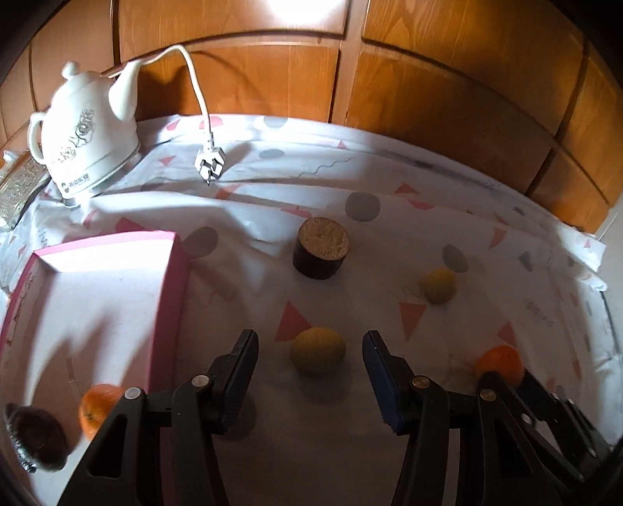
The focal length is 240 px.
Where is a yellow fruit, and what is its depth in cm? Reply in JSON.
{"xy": [319, 350], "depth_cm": 11.7}
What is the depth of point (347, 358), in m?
0.133
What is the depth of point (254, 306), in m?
0.143
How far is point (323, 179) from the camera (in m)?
0.233
